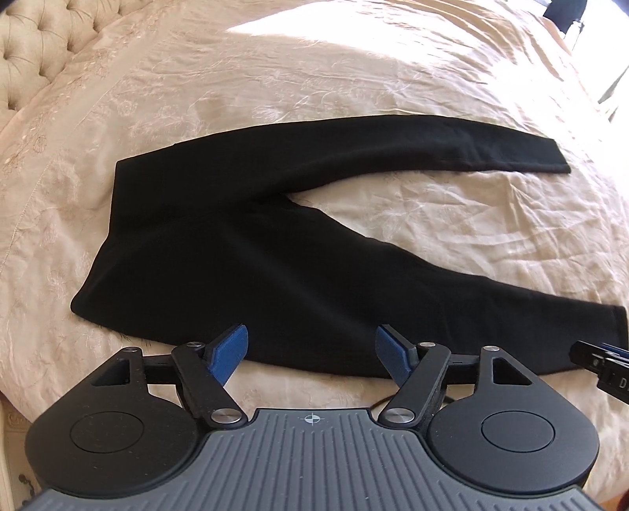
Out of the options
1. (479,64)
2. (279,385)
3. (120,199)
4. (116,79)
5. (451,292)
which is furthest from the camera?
(479,64)

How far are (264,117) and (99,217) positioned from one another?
330 millimetres

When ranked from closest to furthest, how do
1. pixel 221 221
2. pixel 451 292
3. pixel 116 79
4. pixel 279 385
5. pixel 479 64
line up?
pixel 279 385 → pixel 451 292 → pixel 221 221 → pixel 116 79 → pixel 479 64

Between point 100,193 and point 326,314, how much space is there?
1.433ft

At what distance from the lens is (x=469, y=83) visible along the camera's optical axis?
50.5 centimetres

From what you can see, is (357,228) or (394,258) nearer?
(394,258)

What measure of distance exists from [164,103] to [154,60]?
240 mm

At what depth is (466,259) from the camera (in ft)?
1.132

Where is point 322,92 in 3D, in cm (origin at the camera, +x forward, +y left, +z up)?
(47.9, -2.0, 31.5)

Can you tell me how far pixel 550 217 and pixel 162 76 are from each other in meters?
0.872

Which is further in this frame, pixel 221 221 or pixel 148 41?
pixel 148 41

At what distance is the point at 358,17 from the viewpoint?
2.238ft

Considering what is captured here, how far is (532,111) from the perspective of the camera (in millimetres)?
488

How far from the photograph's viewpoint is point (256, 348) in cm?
29.3

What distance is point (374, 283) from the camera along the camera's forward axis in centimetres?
32.4

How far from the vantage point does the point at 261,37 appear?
1.984 ft

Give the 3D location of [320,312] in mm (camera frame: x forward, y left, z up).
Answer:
(312, -9, -54)

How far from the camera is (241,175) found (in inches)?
15.07

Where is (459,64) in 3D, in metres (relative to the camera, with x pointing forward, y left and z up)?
(0.551, -0.378, 0.508)

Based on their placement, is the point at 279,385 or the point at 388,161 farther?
the point at 388,161

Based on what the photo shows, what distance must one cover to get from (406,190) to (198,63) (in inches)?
23.32

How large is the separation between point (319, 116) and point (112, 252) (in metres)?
0.392

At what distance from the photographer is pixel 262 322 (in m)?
0.307
